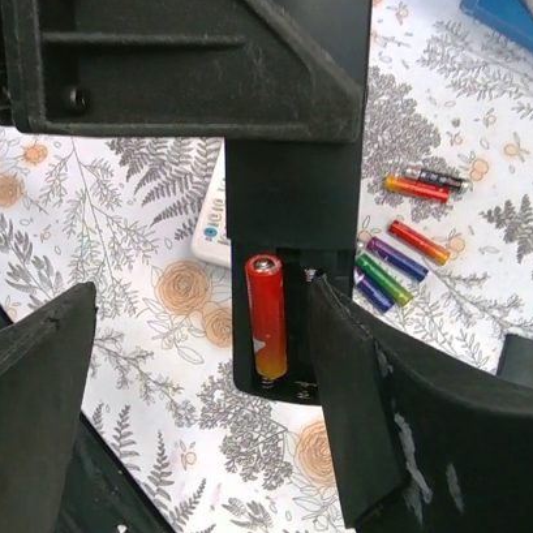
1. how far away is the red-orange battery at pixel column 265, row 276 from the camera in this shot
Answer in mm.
145mm
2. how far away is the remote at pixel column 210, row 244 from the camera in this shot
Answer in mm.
357mm
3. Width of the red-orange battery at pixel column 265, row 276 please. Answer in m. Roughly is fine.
0.01m
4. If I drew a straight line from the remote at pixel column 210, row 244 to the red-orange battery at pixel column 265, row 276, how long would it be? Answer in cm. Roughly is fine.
21cm
